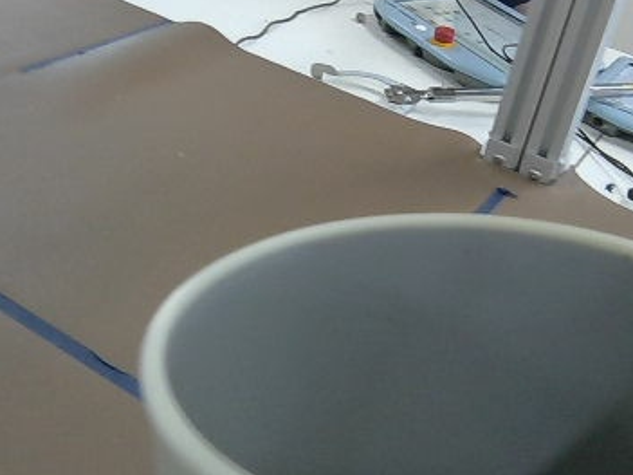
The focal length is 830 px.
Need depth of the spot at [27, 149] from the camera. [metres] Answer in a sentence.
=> From the lens, the spot at [27, 149] is about 0.623 metres away.
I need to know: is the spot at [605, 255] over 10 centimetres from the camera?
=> Yes.
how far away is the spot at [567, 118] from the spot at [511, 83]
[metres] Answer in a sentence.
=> The straight-line distance between the spot at [511, 83] and the spot at [567, 118] is 0.051 metres.
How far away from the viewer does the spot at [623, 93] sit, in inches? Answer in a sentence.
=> Relative to the camera, the spot at [623, 93] sits at a depth of 40.6 inches.
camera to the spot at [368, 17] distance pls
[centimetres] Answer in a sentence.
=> The spot at [368, 17] has a depth from the camera of 123.7 centimetres.
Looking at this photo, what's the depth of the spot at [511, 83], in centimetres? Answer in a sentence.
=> In this image, the depth of the spot at [511, 83] is roughly 65.1 centimetres.
